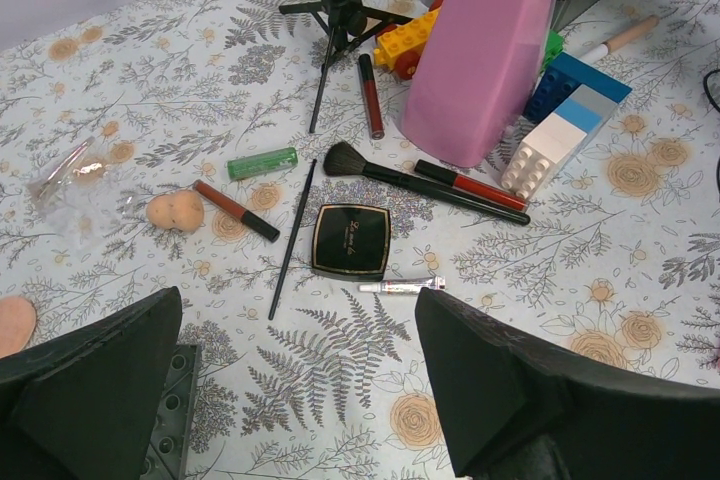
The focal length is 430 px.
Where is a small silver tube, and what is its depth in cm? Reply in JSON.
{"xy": [392, 287], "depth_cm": 36.3}
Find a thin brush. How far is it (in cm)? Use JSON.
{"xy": [345, 162], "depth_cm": 40.8}
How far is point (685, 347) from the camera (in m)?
0.322
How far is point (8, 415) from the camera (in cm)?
6.3
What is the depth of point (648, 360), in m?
0.322
